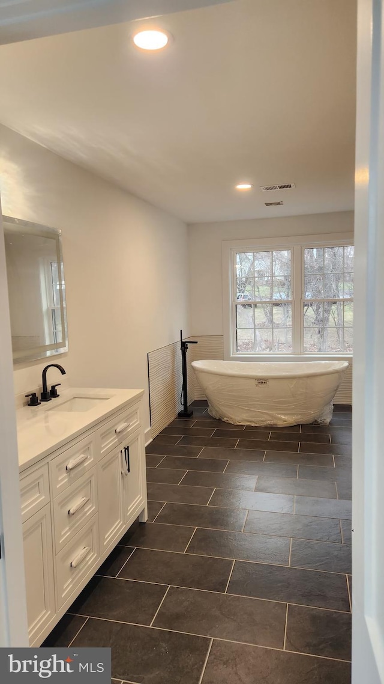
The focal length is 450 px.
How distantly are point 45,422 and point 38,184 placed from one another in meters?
1.45

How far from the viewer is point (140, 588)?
2307 mm

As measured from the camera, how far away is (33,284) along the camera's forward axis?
262 centimetres

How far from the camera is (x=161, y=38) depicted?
5.40 feet

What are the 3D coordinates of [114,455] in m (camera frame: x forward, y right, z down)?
(2.48, -0.43, 0.63)

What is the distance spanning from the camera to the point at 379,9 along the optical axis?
610mm

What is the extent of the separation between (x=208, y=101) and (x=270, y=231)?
12.2 ft

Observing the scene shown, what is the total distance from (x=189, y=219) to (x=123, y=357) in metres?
2.57

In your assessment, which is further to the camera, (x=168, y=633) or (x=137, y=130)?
(x=137, y=130)

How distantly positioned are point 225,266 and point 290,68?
4.06 meters

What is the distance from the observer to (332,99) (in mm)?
2240

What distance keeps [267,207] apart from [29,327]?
3352 millimetres

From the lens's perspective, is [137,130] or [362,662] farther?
[137,130]

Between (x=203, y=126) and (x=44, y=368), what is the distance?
1.68m

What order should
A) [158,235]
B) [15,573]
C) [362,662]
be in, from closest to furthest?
[362,662] → [15,573] → [158,235]

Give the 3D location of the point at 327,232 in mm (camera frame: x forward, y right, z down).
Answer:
(5602, 1702, -1371)

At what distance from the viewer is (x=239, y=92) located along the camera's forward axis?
83.7 inches

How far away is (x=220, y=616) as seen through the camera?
2.09 m

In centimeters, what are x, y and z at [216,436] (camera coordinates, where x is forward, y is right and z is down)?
(466, 26, 98)

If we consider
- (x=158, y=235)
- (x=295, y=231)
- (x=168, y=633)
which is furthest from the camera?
(x=295, y=231)

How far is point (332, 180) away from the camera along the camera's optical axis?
3914mm

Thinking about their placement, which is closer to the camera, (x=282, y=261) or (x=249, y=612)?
(x=249, y=612)

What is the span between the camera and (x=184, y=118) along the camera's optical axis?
242 centimetres
